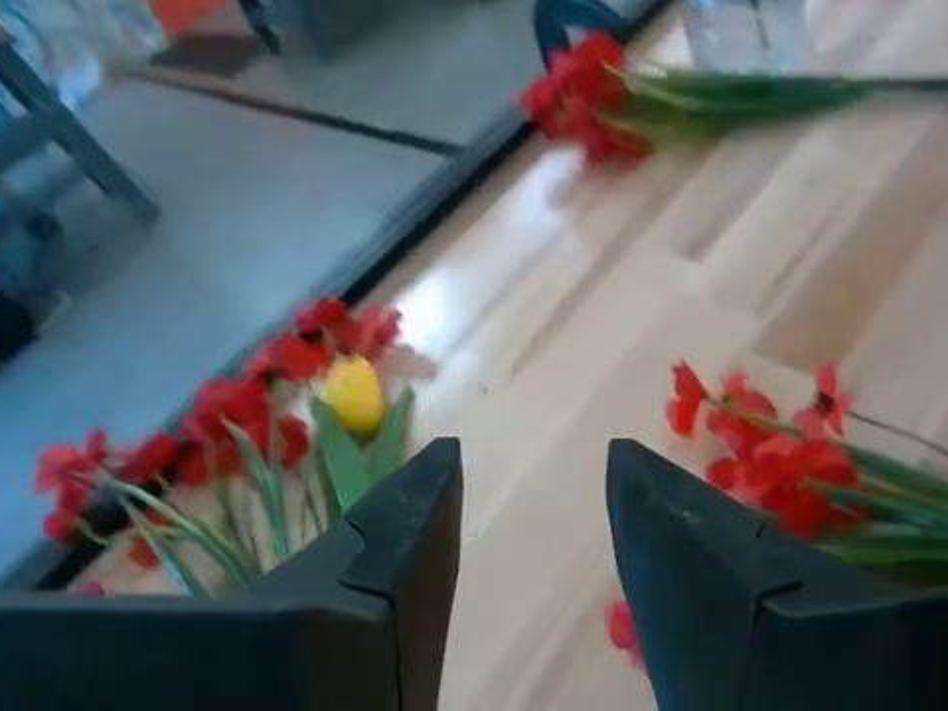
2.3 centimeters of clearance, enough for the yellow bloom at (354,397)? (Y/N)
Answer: N
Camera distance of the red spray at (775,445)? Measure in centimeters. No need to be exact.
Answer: 24 centimeters or so.
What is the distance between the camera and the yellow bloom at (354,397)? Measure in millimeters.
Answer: I'd estimate 338 millimeters.
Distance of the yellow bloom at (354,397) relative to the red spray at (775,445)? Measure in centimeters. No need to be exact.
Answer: Straight line: 20 centimeters.
